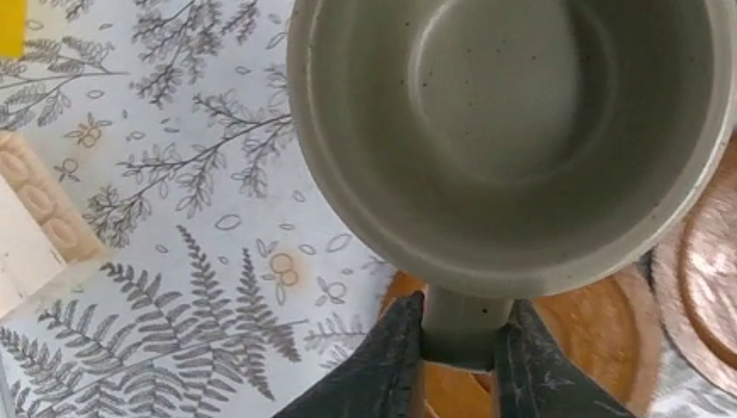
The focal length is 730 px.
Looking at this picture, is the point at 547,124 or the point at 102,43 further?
the point at 102,43

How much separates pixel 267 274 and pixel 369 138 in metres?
0.19

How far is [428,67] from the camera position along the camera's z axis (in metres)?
0.13

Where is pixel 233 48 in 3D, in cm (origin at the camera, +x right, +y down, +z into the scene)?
(-5.2, -6.3, 30.0)

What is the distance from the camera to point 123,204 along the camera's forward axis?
31.1 centimetres

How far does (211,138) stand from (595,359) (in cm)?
17.5

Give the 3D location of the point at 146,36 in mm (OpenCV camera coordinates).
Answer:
(-86, -68, 307)

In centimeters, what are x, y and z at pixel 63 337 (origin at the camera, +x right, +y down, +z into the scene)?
(-12.2, 5.2, 31.7)

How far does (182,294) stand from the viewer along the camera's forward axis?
30.7 centimetres

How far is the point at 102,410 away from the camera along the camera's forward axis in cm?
31.5

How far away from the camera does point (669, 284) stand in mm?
264

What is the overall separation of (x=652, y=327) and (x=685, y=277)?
0.074 feet

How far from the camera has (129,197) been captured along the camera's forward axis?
0.31 m

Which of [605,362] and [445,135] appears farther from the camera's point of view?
[605,362]

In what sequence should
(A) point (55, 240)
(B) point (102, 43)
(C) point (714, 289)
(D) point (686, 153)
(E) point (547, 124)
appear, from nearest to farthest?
(D) point (686, 153)
(E) point (547, 124)
(C) point (714, 289)
(A) point (55, 240)
(B) point (102, 43)

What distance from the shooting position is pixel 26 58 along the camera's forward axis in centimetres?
31.6

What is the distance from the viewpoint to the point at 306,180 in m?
0.30

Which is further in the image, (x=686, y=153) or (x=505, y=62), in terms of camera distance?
(x=505, y=62)

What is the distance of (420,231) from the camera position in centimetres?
11.5

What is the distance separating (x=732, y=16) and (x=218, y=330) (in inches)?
9.76

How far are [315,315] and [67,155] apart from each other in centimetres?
11.9

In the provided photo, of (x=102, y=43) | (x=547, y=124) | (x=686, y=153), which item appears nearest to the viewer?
(x=686, y=153)

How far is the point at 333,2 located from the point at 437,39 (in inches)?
0.98
